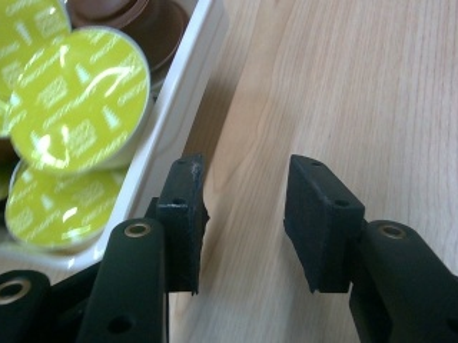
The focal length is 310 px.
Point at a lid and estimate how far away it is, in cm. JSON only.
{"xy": [82, 90], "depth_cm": 10.9}
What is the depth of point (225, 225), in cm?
14.6
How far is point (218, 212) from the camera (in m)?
0.151
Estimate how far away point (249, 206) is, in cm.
14.4
